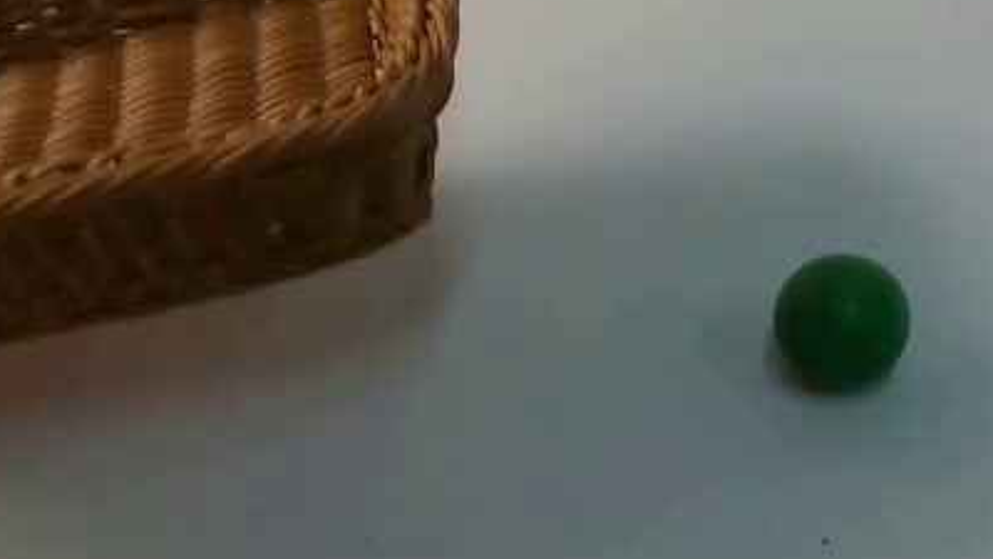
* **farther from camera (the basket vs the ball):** the basket
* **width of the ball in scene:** 1.7 inches
